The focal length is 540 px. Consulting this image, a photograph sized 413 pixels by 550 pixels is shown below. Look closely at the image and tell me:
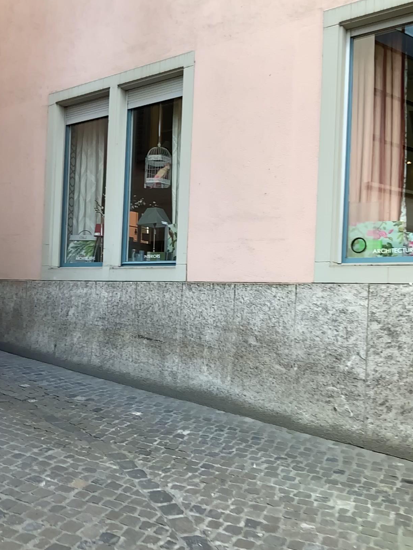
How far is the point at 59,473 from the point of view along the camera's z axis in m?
3.20

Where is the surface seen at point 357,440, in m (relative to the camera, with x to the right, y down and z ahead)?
(1.17, 1.29, 4.20)

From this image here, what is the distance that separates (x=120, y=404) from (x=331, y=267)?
2.22m

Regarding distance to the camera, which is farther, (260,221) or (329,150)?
(260,221)

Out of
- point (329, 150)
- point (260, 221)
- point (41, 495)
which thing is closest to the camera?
point (41, 495)

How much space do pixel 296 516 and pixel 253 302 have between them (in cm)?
221

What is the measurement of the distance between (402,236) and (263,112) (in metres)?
1.66

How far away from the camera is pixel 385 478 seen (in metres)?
3.56

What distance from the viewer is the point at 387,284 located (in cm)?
423

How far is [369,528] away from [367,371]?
1.58 metres

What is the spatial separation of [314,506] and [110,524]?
1.15 m

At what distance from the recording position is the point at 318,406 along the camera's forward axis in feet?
14.5

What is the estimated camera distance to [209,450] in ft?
12.7

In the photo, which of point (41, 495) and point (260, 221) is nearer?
point (41, 495)

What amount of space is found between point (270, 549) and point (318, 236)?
2.68m

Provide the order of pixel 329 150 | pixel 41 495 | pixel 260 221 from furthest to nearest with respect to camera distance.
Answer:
pixel 260 221 → pixel 329 150 → pixel 41 495

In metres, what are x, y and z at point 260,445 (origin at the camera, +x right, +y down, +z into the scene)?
(0.41, 1.29, 4.07)

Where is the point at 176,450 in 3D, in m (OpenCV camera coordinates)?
(-0.21, 1.25, 3.82)

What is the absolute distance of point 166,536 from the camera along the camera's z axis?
8.51ft

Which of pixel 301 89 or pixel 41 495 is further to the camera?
pixel 301 89

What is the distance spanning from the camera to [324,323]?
447cm

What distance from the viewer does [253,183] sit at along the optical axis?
4.98 metres

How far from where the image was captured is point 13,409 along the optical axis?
4353mm
